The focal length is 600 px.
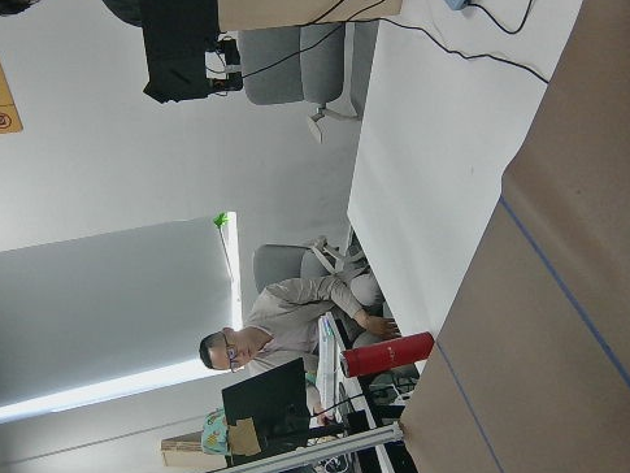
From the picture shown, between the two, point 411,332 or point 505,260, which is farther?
point 411,332

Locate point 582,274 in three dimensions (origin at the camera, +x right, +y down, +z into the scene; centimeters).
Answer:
(32.6, 4.7, 73.5)

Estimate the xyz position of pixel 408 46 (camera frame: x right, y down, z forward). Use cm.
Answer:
(20.0, -40.8, 128.9)

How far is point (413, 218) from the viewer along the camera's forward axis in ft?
4.683

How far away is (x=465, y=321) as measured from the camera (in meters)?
1.047

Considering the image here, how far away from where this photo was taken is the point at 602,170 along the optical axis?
670mm

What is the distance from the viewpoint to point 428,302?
143.0cm

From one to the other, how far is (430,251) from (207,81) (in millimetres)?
622

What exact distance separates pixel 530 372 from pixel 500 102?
1.453 feet

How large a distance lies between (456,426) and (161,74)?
927 millimetres

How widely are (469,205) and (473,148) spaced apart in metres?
0.115

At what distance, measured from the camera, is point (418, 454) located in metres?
1.379

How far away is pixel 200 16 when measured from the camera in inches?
46.47

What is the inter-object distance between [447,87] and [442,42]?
87 millimetres

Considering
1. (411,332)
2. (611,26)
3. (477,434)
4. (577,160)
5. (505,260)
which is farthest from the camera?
(411,332)

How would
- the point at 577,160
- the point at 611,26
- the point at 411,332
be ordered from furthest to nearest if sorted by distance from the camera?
the point at 411,332
the point at 577,160
the point at 611,26

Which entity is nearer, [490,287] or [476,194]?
[490,287]

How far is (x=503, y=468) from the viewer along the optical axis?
39.89 inches

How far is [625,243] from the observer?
0.659 metres

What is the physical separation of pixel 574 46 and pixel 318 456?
1048mm

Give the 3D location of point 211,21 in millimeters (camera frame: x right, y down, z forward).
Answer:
(-208, -431, 1200)

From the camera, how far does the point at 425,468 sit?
135.8 cm

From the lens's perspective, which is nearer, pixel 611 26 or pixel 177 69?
pixel 611 26
